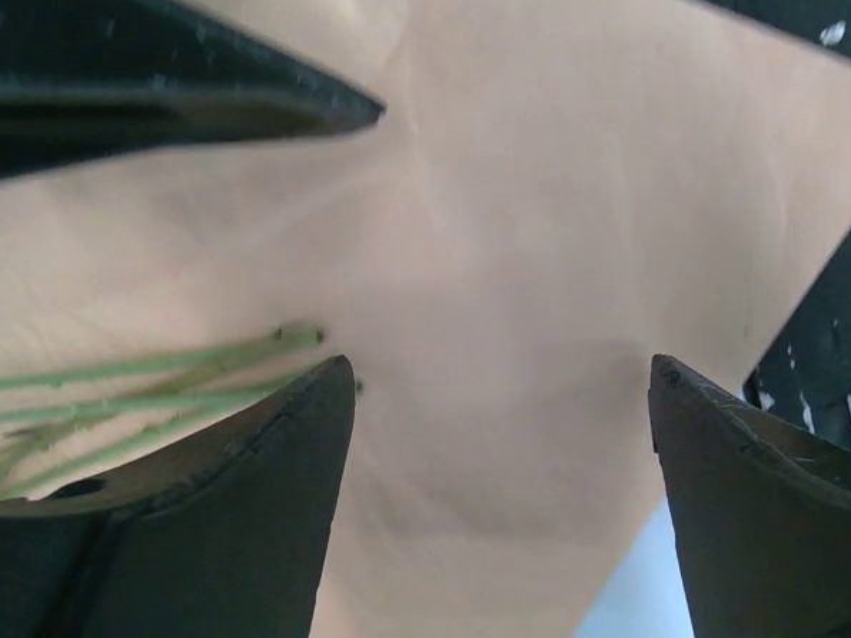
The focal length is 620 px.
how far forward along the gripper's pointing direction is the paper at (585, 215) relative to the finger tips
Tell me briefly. Approx. 3.0 cm.
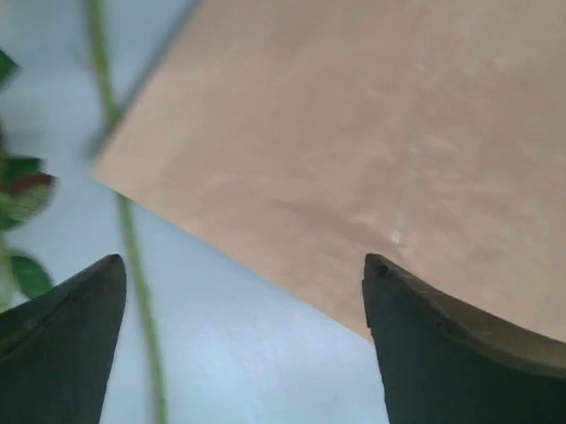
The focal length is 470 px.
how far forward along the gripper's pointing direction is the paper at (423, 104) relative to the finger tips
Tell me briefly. Approx. 12.1 cm.
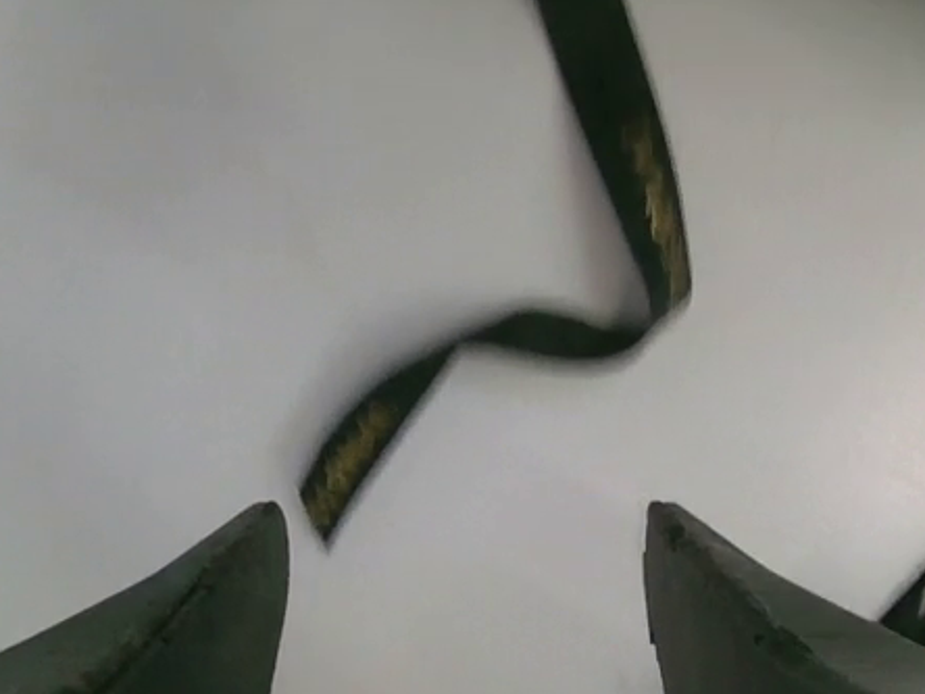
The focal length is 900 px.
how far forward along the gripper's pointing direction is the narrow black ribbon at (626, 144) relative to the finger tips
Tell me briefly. Approx. 14.7 cm.
